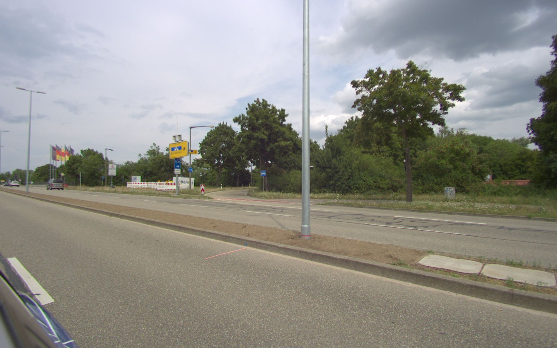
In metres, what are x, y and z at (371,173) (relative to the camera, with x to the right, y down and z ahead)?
(8.93, 0.08, 26.49)

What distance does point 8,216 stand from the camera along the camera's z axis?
471 inches

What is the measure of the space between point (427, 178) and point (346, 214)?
47.9 feet

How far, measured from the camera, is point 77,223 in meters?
9.85

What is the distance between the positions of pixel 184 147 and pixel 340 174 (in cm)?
1476

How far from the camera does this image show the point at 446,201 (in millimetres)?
16971

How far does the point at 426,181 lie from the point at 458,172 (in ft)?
9.08

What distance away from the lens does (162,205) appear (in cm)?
1733

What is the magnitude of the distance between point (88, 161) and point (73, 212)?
7129 centimetres

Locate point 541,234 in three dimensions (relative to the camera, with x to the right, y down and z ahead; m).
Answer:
(7.33, 1.63, 7.94)

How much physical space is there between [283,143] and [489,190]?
19464mm

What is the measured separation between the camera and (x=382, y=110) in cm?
1804

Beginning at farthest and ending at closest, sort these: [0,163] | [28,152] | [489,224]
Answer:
[0,163]
[28,152]
[489,224]

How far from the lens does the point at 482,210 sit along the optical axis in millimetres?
14044

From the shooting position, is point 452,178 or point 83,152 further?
point 83,152

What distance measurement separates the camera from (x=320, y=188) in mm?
31624

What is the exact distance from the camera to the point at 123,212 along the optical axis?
11370 millimetres

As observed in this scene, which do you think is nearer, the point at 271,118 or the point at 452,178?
the point at 452,178

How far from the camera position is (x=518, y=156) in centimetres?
7927

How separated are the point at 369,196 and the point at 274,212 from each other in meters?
14.9

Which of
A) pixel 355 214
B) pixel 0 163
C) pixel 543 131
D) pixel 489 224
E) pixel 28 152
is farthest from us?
pixel 0 163

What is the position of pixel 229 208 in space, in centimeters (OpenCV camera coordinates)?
(-236, 184, 1535)

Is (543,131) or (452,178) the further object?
(452,178)
